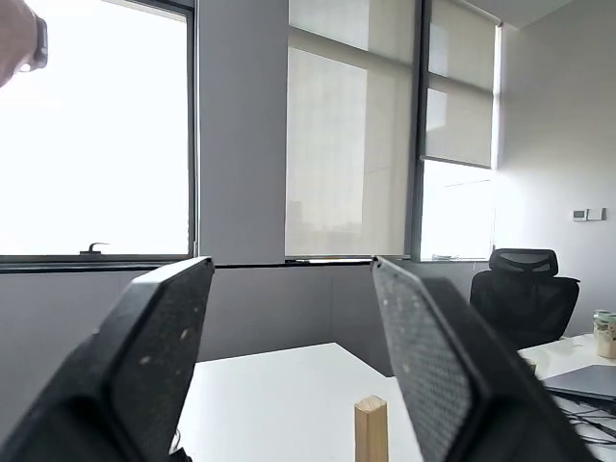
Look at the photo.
estimated 3D distance, the surface at (201,320) to the office chair at (524,290) = 1.909 meters
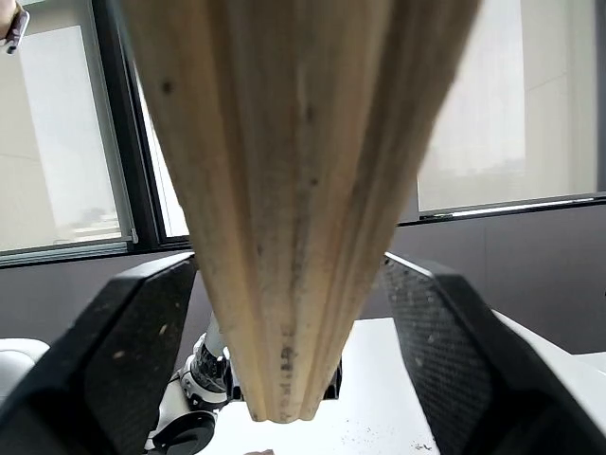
estimated 3D distance, the surface at (163,288) to the surface at (179,383) = 0.361 meters
